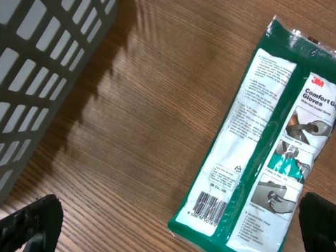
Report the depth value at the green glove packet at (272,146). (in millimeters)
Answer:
272 mm
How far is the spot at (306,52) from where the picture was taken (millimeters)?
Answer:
282 mm
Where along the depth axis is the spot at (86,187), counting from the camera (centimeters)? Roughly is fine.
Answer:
29 cm
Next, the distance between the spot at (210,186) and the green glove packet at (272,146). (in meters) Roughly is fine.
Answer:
0.09 m
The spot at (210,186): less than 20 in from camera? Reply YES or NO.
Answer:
YES
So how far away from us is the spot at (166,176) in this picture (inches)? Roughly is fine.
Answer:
11 in
